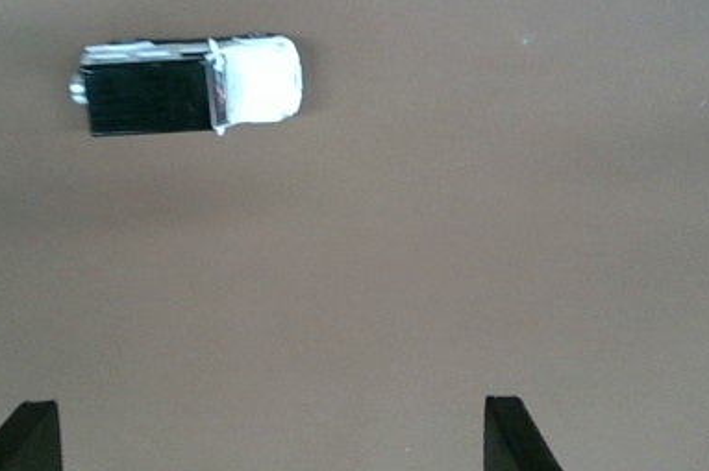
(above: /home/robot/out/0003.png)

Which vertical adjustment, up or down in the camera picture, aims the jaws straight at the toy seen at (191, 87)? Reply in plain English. Head up to aim at the toy seen at (191, 87).
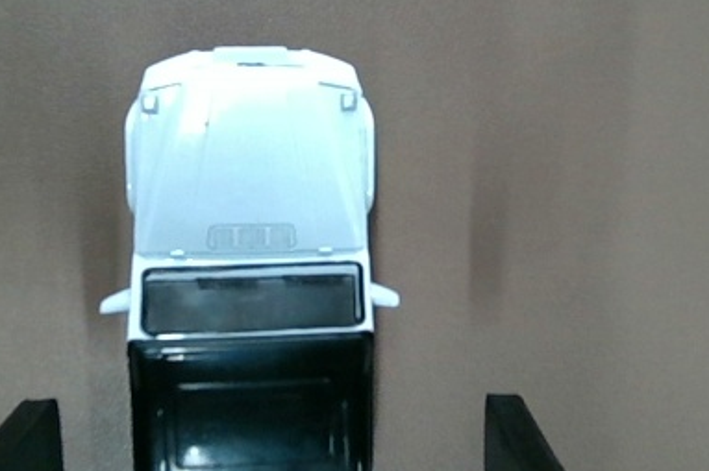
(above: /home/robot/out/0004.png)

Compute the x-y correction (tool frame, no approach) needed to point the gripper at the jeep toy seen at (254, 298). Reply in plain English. Needs 0.1 in to the left and 1.4 in up to point at the jeep toy seen at (254, 298).
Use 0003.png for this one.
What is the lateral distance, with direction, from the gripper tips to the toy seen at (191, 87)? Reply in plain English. Should be 2.5 in to the left.
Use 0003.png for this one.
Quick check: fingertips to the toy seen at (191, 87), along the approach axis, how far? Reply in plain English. 9.8 in forward.
